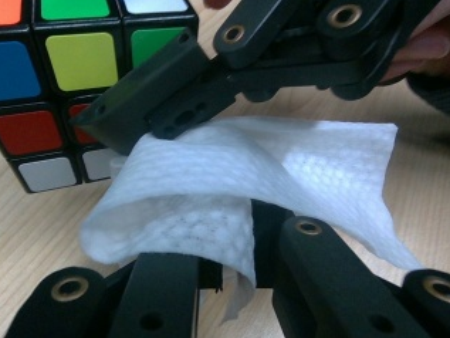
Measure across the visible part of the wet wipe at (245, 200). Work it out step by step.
Real size ≈ 4.7 cm
Edge pixels: (237, 117), (254, 286)
Apparent size = √((254 − 237)² + (286 − 117)²) = 170 px
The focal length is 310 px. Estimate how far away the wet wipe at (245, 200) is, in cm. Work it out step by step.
Depth = focal length × real size ÷ apparent size = 310 × 4.7 ÷ 170 = 8.6 cm
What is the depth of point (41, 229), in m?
0.145
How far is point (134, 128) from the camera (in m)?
0.080
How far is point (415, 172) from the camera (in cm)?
17.3
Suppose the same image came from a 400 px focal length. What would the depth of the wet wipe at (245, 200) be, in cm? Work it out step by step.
Depth = focal length × real size ÷ apparent size = 400 × 4.7 ÷ 170 = 11.1 cm
